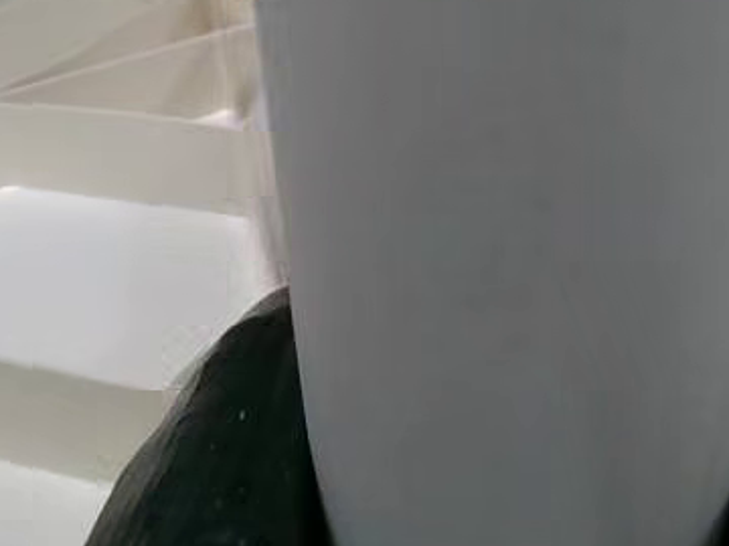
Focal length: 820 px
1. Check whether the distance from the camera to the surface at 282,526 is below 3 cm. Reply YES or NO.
NO.
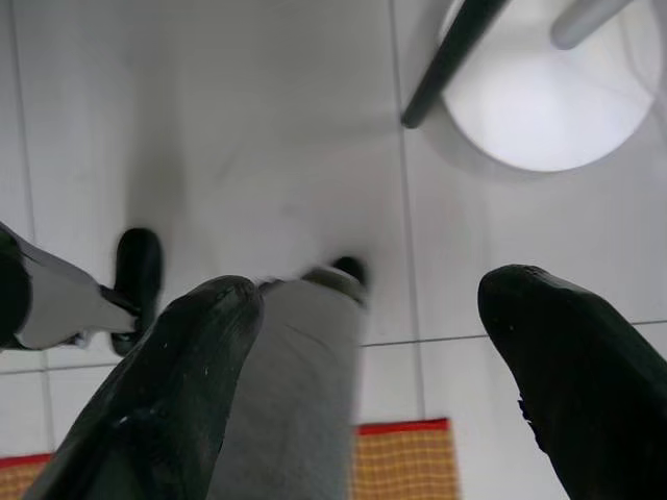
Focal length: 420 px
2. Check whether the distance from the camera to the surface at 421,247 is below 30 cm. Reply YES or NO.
NO.
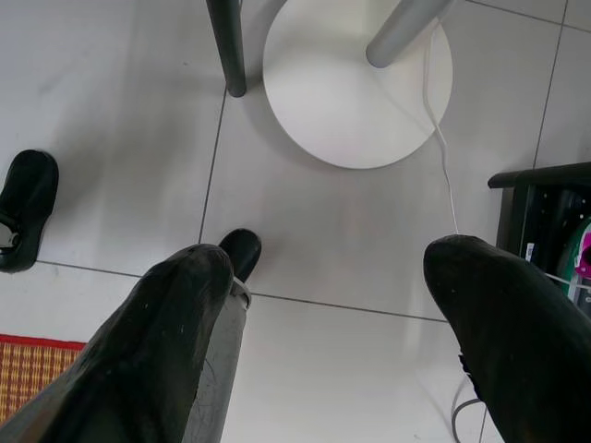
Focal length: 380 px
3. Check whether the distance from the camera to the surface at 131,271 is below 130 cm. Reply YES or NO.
YES.
